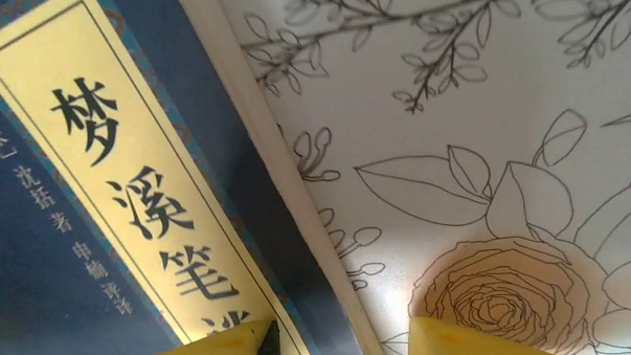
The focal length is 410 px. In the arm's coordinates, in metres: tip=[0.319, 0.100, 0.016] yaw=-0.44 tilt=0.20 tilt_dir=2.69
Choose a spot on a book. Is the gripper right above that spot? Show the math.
Book: at (152, 237)
Spot straight below the gripper: (343, 337)
Error right in the picture ≈ -0.038 m
Error up in the picture ≈ 0.027 m
Picture right, in the arm's axes = (cos(yaw), sin(yaw)) = (cos(-0.44), sin(-0.44)) = (0.905, -0.426)
Picture up, in the arm's axes = (-sin(yaw), cos(yaw)) = (0.426, 0.905)
Move = error right × picture right + error up × picture up = -0.038 × (0.905, -0.426) + 0.027 × (0.426, 0.905) = (-0.023, 0.041) m
Goal = tip + move = (0.319, 0.100) + (-0.023, 0.041) = (0.296, 0.141) m
Distance to move = √((-0.023)² + 0.041²) = 0.047 m
Lined up (within 0.02 m)? 0.047 ≥ 0.02, so no
